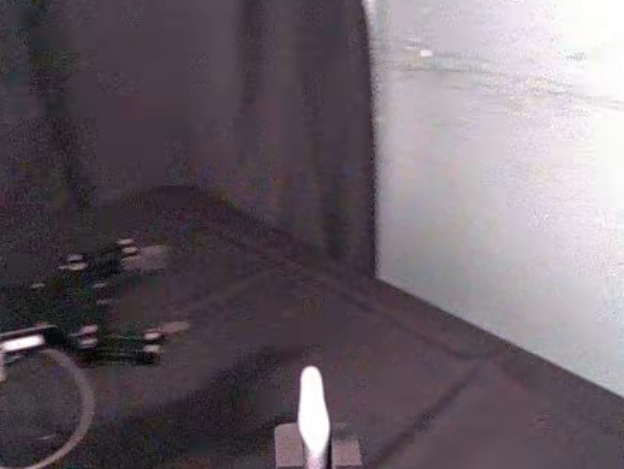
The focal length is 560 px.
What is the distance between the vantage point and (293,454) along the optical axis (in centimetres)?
14.5

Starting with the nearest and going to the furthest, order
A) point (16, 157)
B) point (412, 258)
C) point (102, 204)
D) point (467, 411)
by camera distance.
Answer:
point (467, 411), point (16, 157), point (102, 204), point (412, 258)

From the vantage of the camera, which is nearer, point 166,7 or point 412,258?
point 166,7

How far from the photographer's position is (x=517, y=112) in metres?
0.767

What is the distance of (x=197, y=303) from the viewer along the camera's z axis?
0.599 metres

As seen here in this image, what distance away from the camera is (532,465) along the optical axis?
399 mm

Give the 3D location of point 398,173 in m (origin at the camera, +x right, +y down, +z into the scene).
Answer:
(0.146, -0.104, 0.965)

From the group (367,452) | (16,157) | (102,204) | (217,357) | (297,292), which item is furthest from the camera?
(102,204)

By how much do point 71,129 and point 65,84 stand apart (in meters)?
0.067

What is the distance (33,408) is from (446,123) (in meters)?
0.673

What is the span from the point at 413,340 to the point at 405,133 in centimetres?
48.9

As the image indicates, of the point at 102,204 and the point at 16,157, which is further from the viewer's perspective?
the point at 102,204

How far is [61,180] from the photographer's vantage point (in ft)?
2.709

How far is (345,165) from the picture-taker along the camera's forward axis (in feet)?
3.154

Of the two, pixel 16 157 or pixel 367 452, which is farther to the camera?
pixel 16 157

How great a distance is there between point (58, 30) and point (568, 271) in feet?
2.557

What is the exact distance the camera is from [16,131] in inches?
29.73

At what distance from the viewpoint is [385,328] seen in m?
0.535

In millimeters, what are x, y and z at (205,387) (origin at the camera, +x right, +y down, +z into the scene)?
(-93, 134, 483)

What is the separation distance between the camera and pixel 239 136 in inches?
36.35

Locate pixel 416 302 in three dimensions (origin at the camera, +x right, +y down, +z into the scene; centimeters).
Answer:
(10.4, 6.8, 56.3)

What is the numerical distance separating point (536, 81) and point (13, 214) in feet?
2.470

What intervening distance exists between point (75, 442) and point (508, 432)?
1.098 ft
